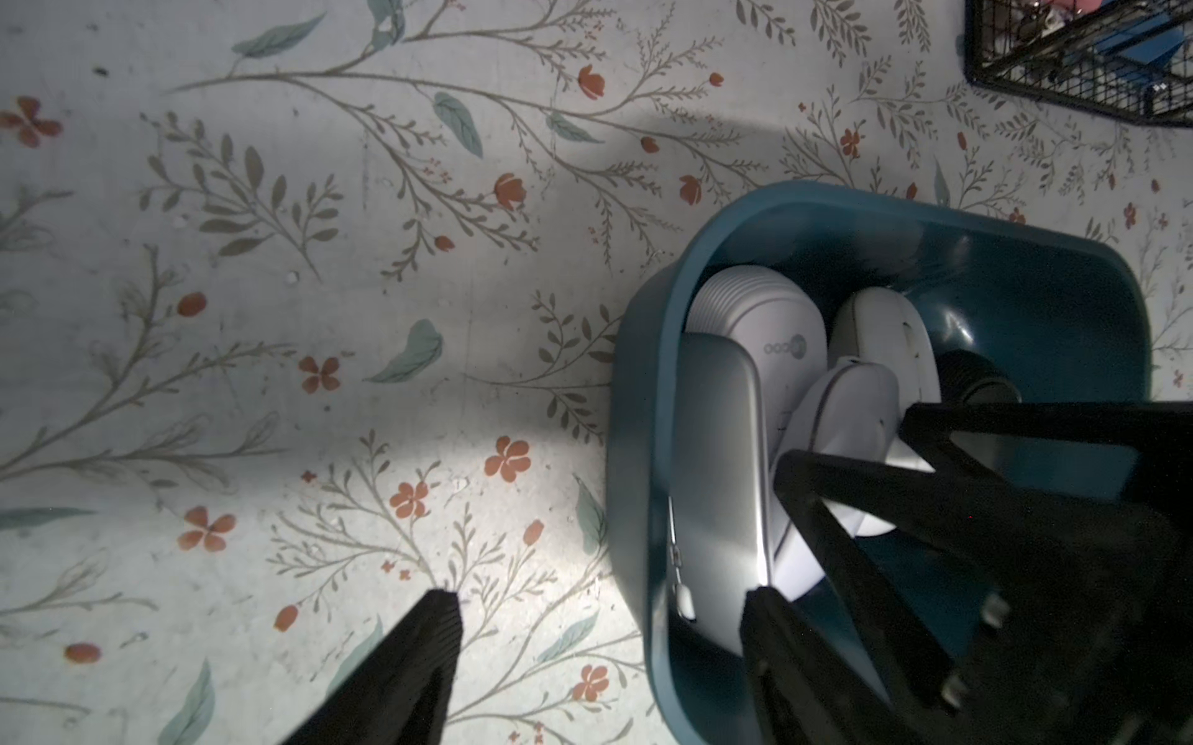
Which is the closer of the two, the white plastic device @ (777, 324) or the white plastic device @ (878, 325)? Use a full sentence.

Of the white plastic device @ (777, 324) and the white plastic device @ (878, 325), the shallower in depth is the white plastic device @ (777, 324).

